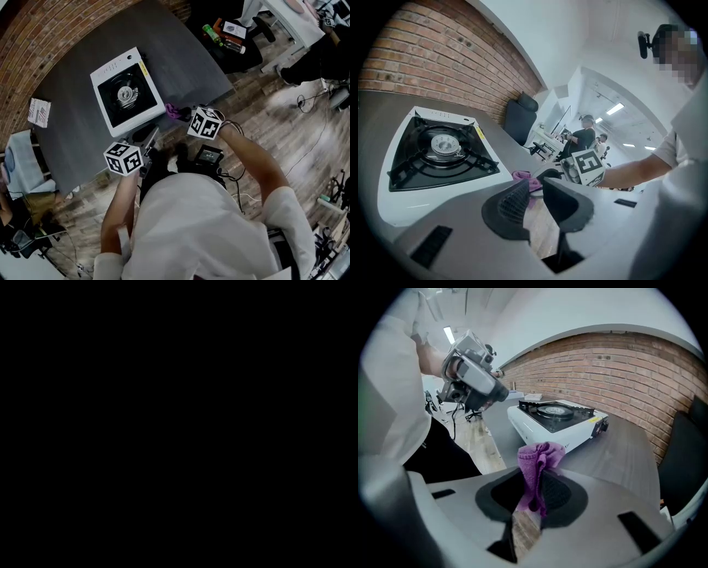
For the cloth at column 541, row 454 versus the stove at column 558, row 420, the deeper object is the stove.
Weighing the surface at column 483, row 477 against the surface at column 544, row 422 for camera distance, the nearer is the surface at column 483, row 477.
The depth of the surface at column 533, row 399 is 85.5 centimetres.
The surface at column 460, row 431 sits 173.3 centimetres from the camera.
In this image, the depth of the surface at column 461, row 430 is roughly 179.2 centimetres.
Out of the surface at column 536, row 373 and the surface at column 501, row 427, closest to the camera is the surface at column 501, row 427.
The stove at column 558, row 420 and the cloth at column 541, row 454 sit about 14.0 centimetres from each other.
